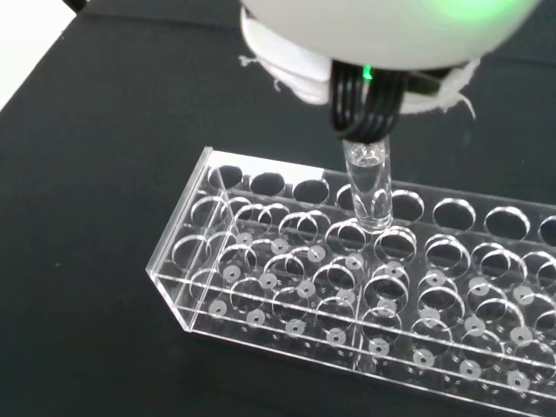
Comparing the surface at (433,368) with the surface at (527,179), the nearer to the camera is the surface at (433,368).
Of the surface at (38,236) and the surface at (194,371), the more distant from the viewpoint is the surface at (38,236).
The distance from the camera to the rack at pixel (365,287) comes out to 0.317 m.
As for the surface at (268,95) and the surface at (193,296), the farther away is the surface at (268,95).
